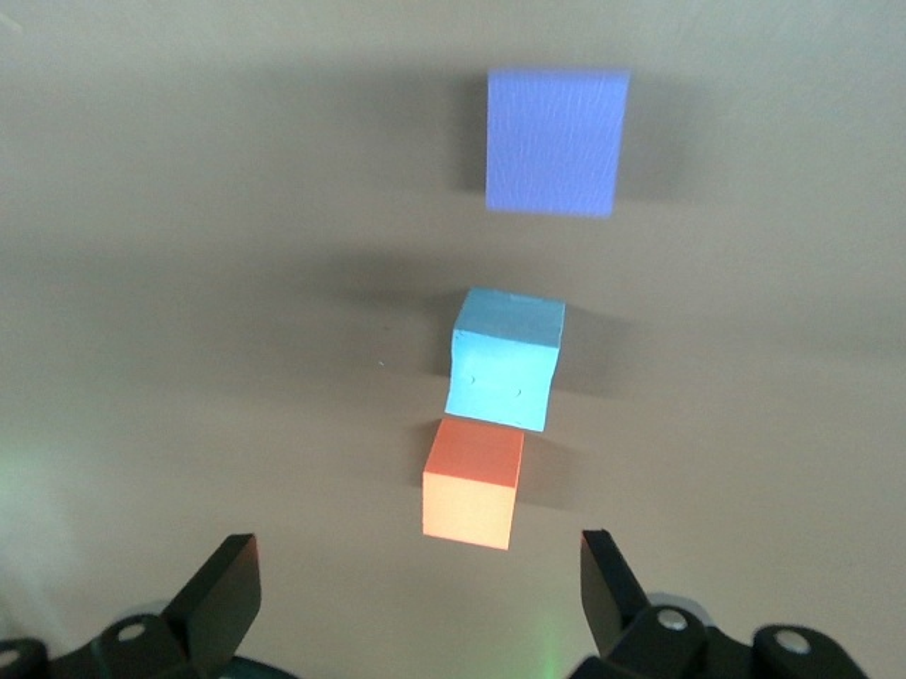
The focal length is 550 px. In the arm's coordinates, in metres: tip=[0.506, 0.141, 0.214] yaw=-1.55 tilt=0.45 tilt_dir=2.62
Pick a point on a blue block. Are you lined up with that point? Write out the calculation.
Blue block: at (555, 120)
Going straight down, the gripper lands at: (517, 276)
Gap right in the picture: about 0.021 m
Gap up in the picture: about 0.102 m
Picture right, in the arm's axes = (cos(yaw), sin(yaw)) = (cos(-1.55), sin(-1.55)) = (0.021, -1.000)
Picture up, in the arm's axes = (-sin(yaw), cos(yaw)) = (1.000, 0.021)
Move = gap right * picture right + gap up * picture up = 0.021 * (0.021, -1.000) + 0.102 * (1.000, 0.021) = (0.102, -0.019) m
Target = tip + move = (0.506, 0.141) + (0.102, -0.019) = (0.608, 0.122) m
Distance to move = sqrt(0.102^2 + (-0.019)^2) = 0.104 m
Lined up (within 0.02 m)? 0.104 >= 0.02, so no
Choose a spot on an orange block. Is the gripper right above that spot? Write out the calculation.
Orange block: at (470, 480)
Going straight down, the gripper lands at: (517, 276)
Gap right in the picture: about -0.018 m
Gap up in the picture: about -0.125 m
Picture right, in the arm's axes = (cos(yaw), sin(yaw)) = (cos(-1.55), sin(-1.55)) = (0.021, -1.000)
Picture up, in the arm's axes = (-sin(yaw), cos(yaw)) = (1.000, 0.021)
Move = gap right * picture right + gap up * picture up = -0.018 * (0.021, -1.000) + (-0.125) * (1.000, 0.021) = (-0.125, 0.015) m
Target = tip + move = (0.506, 0.141) + (-0.125, 0.015) = (0.381, 0.156) m
Distance to move = sqrt((-0.125)^2 + 0.015^2) = 0.126 m
Lined up (within 0.02 m)? 0.126 >= 0.02, so no
